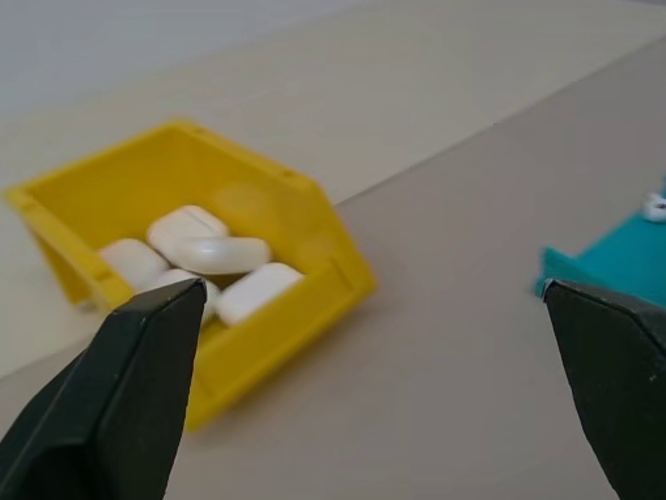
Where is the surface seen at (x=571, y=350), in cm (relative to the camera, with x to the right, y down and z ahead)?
(4.3, 1.8, 9.3)

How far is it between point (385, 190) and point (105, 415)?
0.338 metres

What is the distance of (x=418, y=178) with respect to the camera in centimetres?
39.6

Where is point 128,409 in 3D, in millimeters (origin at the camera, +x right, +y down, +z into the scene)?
(-26, 20, 65)

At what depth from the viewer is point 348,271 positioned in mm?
255

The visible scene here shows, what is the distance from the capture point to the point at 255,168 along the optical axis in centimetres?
26.7

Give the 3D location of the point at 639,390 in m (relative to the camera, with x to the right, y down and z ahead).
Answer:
(0.044, 0.020, 0.073)

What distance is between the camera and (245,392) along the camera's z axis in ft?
0.796

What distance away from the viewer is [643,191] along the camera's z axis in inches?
14.10

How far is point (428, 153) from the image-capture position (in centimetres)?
42.5

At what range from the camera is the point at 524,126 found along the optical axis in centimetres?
45.3

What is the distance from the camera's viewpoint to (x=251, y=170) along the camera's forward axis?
0.270 m

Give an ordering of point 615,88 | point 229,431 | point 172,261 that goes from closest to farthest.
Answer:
point 229,431, point 172,261, point 615,88

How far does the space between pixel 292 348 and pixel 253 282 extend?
44 millimetres

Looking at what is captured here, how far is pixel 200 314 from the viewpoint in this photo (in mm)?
98

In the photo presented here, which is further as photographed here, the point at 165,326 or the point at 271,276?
the point at 271,276

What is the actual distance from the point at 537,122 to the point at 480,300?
0.799 feet

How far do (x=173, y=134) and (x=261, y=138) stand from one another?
16.4 centimetres

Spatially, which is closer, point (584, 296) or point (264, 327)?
point (584, 296)

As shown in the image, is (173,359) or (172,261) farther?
(172,261)

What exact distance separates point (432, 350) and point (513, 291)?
6.6cm

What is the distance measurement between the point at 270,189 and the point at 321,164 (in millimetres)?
165

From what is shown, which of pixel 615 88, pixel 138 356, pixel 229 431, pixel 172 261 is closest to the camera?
pixel 138 356
